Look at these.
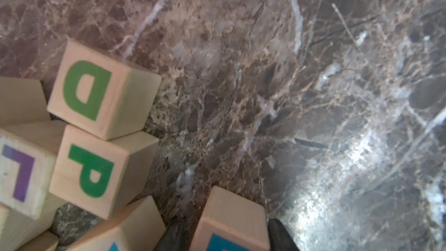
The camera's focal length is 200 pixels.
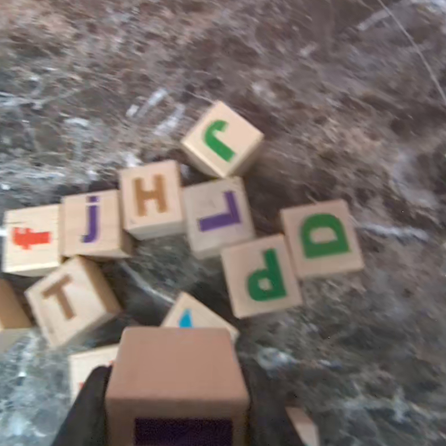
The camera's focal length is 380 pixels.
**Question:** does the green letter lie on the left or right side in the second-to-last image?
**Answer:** Left.

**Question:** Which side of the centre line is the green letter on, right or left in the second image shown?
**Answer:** Right.

